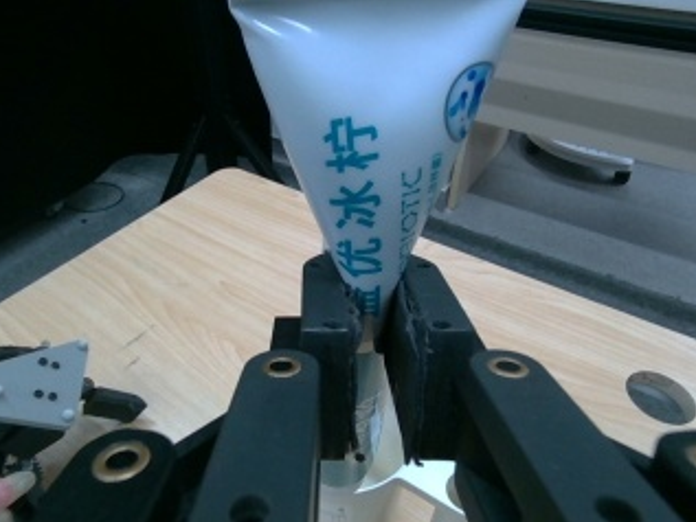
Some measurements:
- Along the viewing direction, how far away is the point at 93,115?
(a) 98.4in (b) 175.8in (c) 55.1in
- (c)
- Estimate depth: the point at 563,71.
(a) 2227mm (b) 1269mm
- (b)
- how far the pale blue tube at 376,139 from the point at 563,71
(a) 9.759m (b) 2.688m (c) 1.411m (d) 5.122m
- (c)
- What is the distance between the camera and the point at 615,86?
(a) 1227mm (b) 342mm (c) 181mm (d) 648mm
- (a)
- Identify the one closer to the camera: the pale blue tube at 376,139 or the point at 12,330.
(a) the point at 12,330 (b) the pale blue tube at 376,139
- (b)
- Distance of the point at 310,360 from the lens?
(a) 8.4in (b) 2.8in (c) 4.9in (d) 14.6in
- (b)
